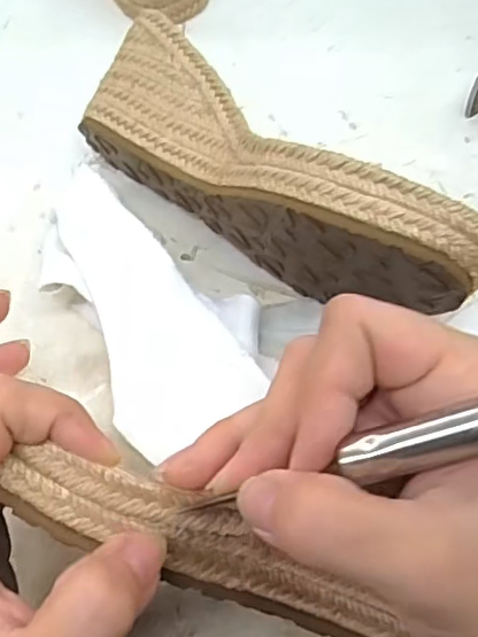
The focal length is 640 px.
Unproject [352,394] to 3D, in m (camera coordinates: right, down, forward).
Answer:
(0.028, 0.019, 0.155)

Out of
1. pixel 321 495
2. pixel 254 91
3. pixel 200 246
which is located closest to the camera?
pixel 321 495

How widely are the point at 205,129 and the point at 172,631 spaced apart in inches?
8.19

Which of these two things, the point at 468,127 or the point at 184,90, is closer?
the point at 184,90

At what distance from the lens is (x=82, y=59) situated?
38.0cm

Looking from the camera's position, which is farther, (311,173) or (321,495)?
(311,173)

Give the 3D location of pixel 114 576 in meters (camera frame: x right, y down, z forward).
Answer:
(-0.030, 0.063, 0.153)

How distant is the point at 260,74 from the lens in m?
0.363

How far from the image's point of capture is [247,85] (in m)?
0.360

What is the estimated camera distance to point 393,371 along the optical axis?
155mm

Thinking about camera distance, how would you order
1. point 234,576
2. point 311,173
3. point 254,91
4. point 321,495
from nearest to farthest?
point 321,495 → point 234,576 → point 311,173 → point 254,91

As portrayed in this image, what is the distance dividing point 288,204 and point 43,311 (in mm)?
140

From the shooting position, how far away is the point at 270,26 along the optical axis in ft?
1.246

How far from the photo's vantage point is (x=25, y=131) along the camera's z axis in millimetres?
357

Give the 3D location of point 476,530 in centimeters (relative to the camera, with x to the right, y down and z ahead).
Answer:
(5.2, 4.6, 13.7)

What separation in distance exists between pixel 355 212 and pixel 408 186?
0.062 ft

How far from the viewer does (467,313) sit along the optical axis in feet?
0.926

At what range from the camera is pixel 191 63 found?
0.988 ft

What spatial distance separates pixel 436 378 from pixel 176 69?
0.696ft

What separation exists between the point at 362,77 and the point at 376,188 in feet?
0.549

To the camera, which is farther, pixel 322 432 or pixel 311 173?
pixel 311 173

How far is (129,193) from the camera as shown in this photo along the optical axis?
332 mm
